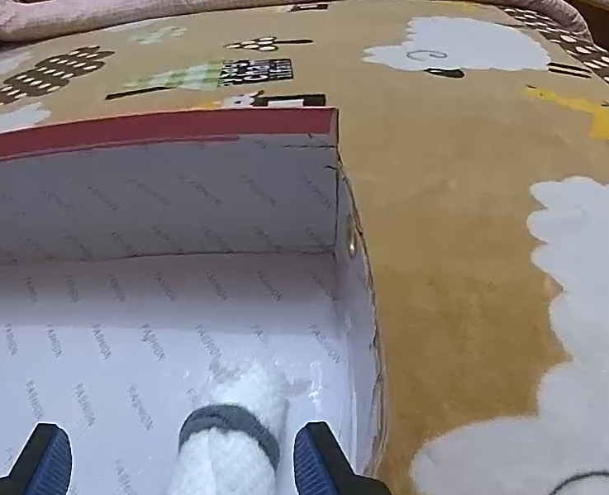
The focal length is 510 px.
1. Who is nearer to the camera, the surface at column 215, row 32 or the surface at column 490, row 211?
A: the surface at column 215, row 32
B: the surface at column 490, row 211
B
2. Estimate how far from the lens the surface at column 251, row 203 is.
A: 6.7 cm
B: 12.7 cm
C: 46.4 cm
D: 24.3 cm
D
3. The surface at column 272, row 158 is less than 10 cm from camera, true?
A: Yes
B: No
B
4. need distance the surface at column 272, row 158 to the surface at column 251, row 203
Answer in centimetres.
3.1 cm.
5. What's the camera depth reading for the surface at column 219, row 305?
A: 24.4 cm
B: 40.8 cm
A
